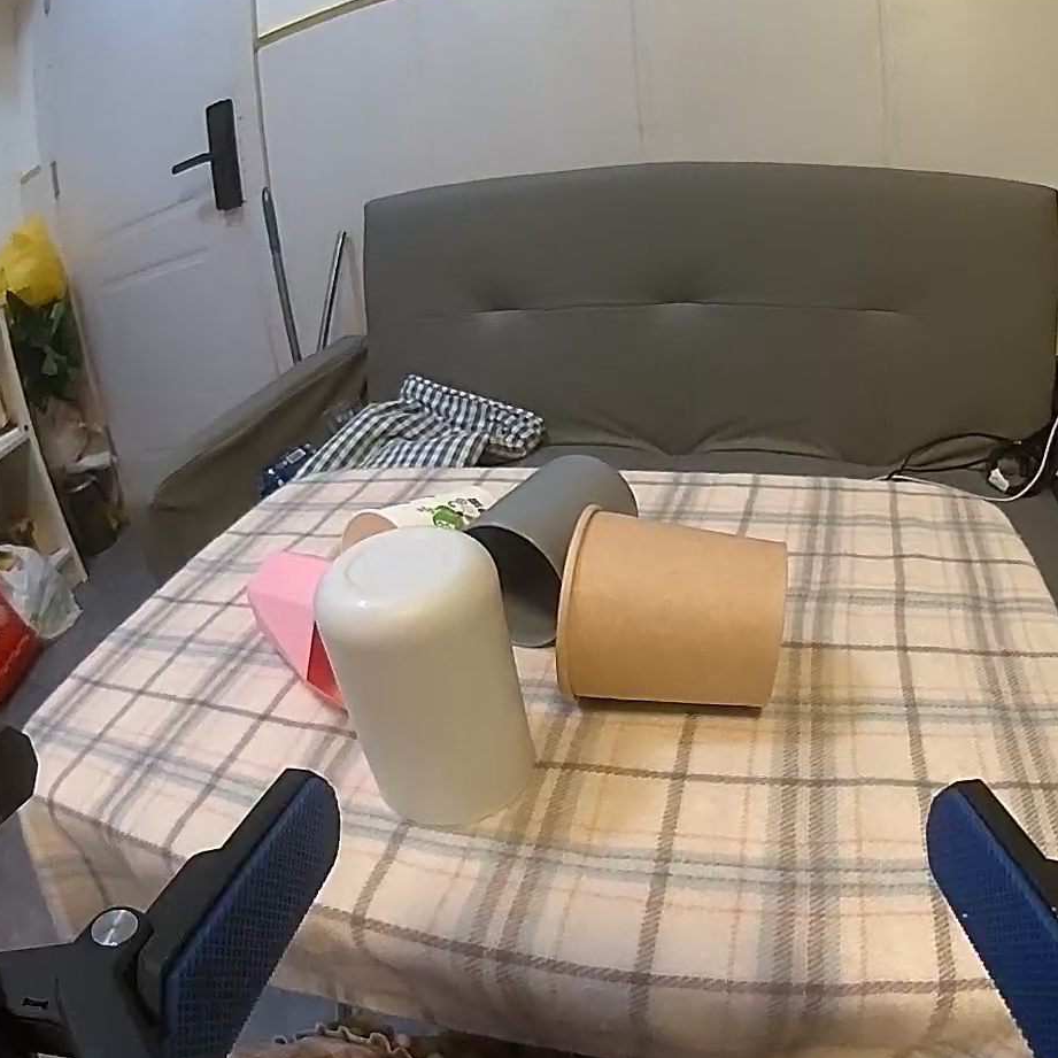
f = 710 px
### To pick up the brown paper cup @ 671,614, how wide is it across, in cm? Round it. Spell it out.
Nine centimetres

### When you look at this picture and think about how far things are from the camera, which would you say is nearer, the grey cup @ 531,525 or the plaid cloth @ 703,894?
The plaid cloth

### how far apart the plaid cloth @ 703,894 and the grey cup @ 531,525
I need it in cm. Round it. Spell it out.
Eighteen centimetres

